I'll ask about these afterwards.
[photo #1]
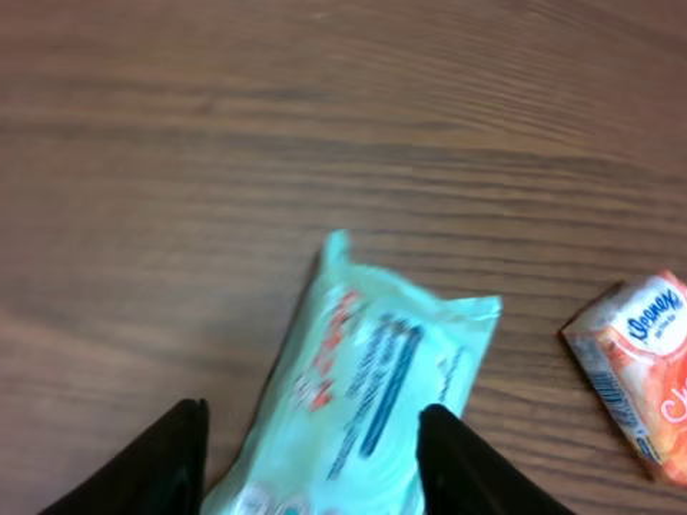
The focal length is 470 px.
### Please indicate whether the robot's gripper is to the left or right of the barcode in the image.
Left

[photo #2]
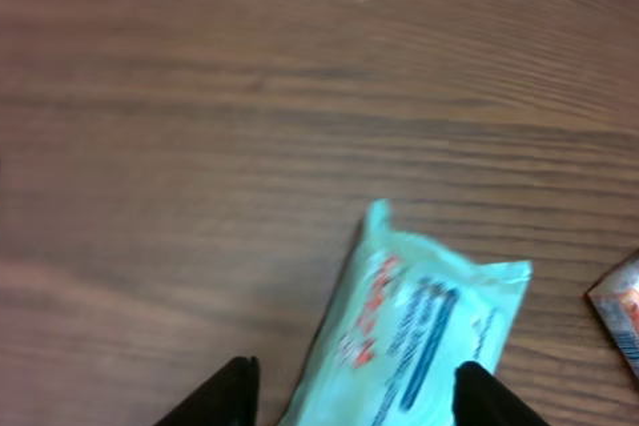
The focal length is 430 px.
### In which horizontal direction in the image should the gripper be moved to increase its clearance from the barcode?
Left

